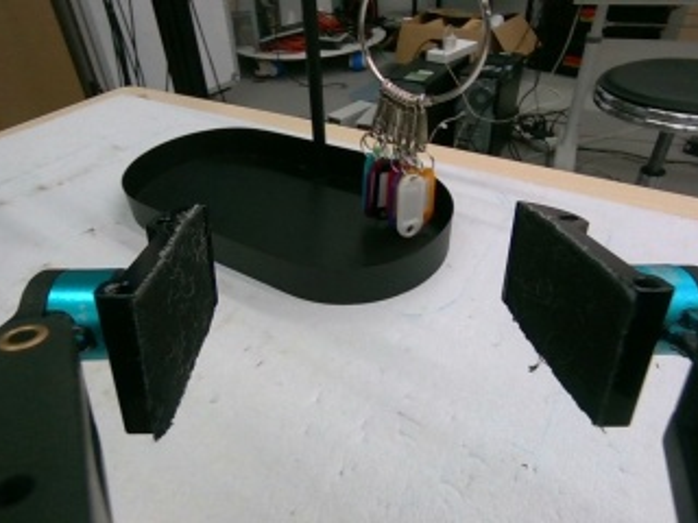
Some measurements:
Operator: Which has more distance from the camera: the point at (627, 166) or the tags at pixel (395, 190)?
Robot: The point at (627, 166)
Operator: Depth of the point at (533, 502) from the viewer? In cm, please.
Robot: 20.7 centimeters
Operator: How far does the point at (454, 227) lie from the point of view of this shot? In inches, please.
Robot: 14.7 inches
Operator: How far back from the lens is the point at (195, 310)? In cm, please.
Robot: 8.9 centimeters
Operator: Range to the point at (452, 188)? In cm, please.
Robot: 42.1 centimeters
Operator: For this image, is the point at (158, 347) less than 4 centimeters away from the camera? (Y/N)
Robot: N
